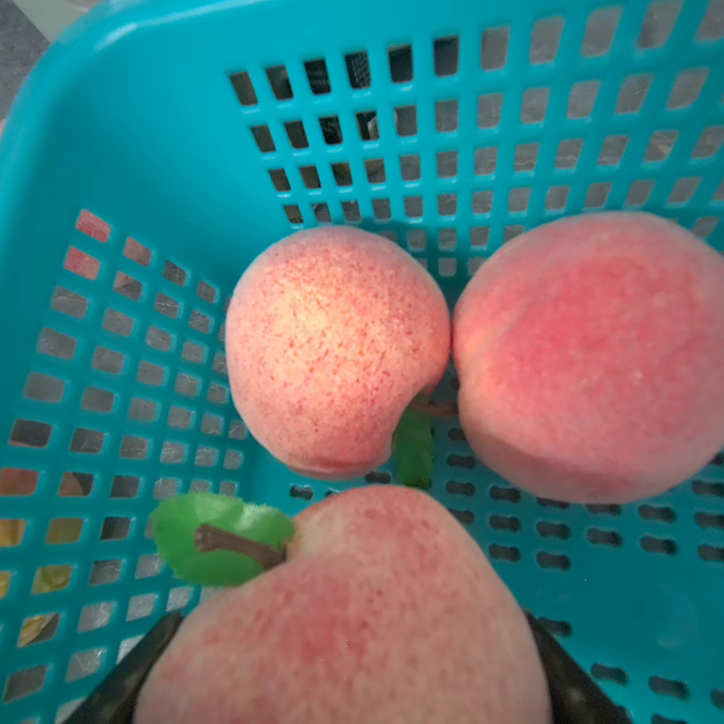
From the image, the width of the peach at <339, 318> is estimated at six centimetres.
